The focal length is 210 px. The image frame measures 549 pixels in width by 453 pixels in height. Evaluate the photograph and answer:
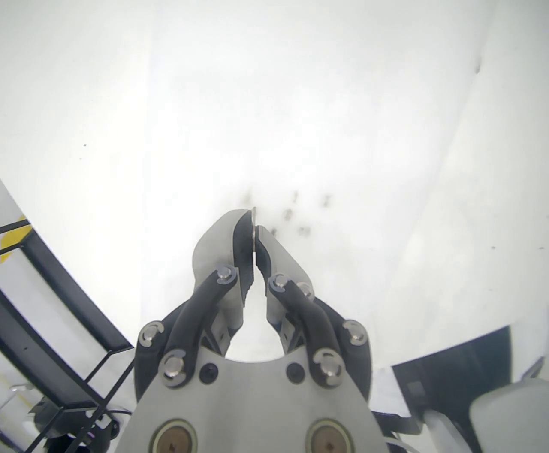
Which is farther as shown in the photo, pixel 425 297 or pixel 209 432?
pixel 425 297

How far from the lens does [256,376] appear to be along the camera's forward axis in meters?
0.06

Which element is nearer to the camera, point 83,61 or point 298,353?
point 298,353

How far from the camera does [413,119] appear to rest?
0.451ft

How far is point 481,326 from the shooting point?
0.19 metres

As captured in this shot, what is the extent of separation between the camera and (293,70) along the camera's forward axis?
136mm

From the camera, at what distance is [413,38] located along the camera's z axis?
12.1cm

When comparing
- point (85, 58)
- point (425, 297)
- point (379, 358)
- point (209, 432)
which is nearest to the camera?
point (209, 432)

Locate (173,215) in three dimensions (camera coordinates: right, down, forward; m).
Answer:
(-0.078, -0.012, 0.185)

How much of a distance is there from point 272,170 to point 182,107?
3.27 inches

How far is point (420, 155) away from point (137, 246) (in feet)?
0.85

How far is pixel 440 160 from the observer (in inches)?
5.66

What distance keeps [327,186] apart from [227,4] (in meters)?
0.14

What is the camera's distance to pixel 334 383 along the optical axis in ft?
0.18

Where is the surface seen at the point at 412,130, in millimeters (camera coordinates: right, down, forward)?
(108, -70, 140)

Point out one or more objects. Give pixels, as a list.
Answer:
- key [254, 218]

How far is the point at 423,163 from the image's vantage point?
0.15 metres

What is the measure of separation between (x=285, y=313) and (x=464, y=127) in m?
0.18
